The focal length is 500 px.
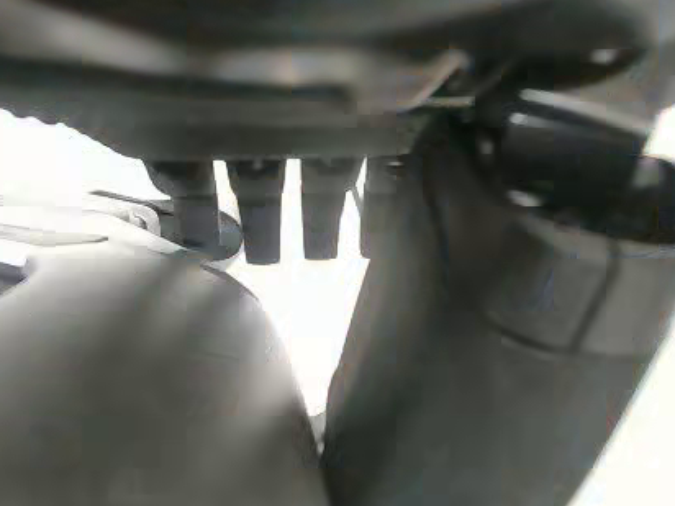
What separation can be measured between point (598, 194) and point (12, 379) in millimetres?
93

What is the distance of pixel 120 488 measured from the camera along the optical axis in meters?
0.076

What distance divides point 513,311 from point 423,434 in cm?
2.4

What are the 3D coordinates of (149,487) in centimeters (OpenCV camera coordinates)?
(-3.1, 3.9, 7.8)

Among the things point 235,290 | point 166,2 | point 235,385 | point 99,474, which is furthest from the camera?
point 235,290

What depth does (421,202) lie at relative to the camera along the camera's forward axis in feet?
0.205

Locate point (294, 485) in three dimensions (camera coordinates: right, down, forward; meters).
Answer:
(-0.008, 0.044, 0.091)

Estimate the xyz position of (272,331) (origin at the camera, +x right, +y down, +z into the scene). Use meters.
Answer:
(-0.018, 0.022, 0.135)

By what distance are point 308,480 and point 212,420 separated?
22 mm

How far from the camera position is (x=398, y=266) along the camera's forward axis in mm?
66

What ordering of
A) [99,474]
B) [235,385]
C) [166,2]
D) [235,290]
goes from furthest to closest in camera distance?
1. [235,290]
2. [235,385]
3. [99,474]
4. [166,2]

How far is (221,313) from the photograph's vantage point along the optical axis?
124mm

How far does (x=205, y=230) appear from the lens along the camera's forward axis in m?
0.135

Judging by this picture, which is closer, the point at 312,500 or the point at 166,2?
the point at 166,2

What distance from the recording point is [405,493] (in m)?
0.073

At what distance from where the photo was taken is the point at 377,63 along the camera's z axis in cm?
5.7

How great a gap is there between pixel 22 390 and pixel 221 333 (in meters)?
0.043

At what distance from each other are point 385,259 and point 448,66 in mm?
25

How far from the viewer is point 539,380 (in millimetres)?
57

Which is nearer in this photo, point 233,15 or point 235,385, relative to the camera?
point 233,15

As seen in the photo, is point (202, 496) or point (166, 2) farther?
point (202, 496)

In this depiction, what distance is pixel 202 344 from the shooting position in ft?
0.361

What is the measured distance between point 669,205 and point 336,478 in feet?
0.208
